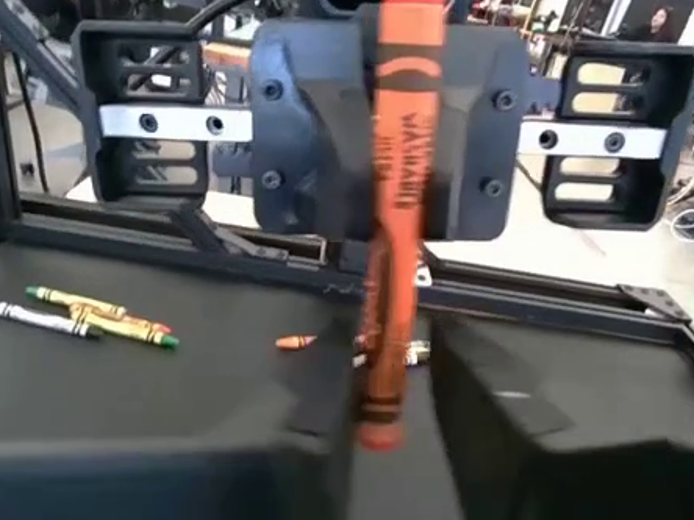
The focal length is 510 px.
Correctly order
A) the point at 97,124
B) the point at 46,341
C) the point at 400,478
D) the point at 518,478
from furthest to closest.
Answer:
1. the point at 46,341
2. the point at 400,478
3. the point at 97,124
4. the point at 518,478

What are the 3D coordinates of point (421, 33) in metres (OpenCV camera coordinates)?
(0.012, -0.037, 0.081)

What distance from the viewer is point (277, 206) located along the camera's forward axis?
0.476ft

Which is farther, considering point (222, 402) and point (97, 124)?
point (222, 402)

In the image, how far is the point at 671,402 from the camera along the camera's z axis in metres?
0.46

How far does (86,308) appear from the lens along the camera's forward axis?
42.4cm

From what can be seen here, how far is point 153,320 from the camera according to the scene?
437 millimetres

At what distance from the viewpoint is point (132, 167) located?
0.516ft

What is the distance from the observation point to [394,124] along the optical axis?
86 mm

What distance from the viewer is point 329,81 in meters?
0.13

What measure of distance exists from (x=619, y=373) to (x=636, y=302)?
0.13 metres

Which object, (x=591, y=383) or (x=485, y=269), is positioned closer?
(x=591, y=383)

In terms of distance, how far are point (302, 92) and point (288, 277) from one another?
0.40 meters

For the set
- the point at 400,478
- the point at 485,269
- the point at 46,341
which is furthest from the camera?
the point at 485,269

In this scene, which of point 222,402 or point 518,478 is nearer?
point 518,478

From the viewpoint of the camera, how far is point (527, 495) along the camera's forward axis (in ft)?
0.20

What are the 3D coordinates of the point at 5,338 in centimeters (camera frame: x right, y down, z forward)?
(-26.5, 6.1, 38.8)

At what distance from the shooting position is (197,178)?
0.17m

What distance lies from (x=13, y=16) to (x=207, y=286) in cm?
27.9

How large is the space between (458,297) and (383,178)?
0.46 metres

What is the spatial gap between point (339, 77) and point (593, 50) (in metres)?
0.08

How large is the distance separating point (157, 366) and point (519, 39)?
353 millimetres

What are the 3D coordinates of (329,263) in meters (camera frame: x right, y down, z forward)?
(-0.019, 0.003, 0.532)
